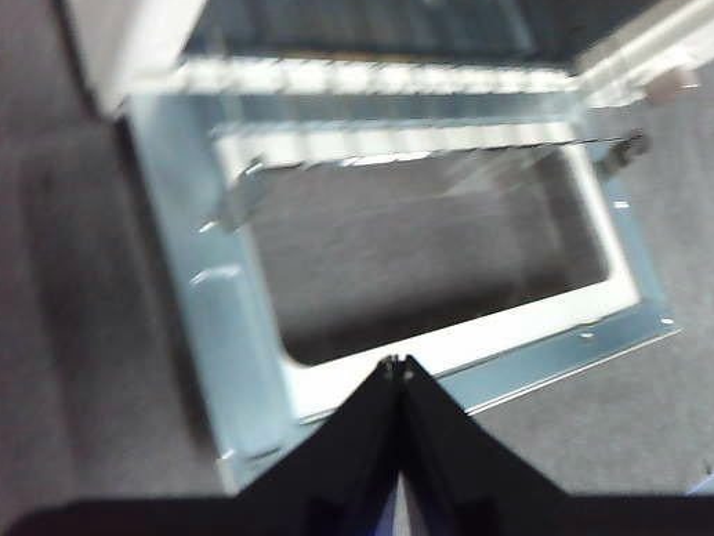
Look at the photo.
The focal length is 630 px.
I'm wondering how far pixel x=290, y=442 is from pixel x=540, y=198.
Options: 0.140 m | 0.248 m
=> 0.248 m
I'm wondering how far pixel x=577, y=144 is from pixel x=421, y=220.
Options: 0.223 m | 0.128 m
=> 0.128 m
I'm wondering how far pixel x=427, y=315 is from pixel x=430, y=136.
Options: 0.051 m | 0.097 m
=> 0.097 m
Distance of pixel x=540, y=198 from the lens?
Options: 0.206 m | 0.410 m
=> 0.410 m
If I'm looking through this camera, how far away is pixel x=224, y=274?
Options: 0.255 m | 1.058 m | 0.520 m
=> 0.255 m
So how far away from us is pixel x=290, y=442 in this picture?
Options: 0.101 m | 0.157 m | 0.246 m | 0.064 m
=> 0.246 m
What depth would a depth sensor at the camera report for pixel x=421, y=220?
Options: 0.182 m | 0.355 m
=> 0.355 m
Answer this for the image: pixel x=427, y=315 closer to the camera than pixel x=577, y=144?
Options: No | Yes
=> Yes
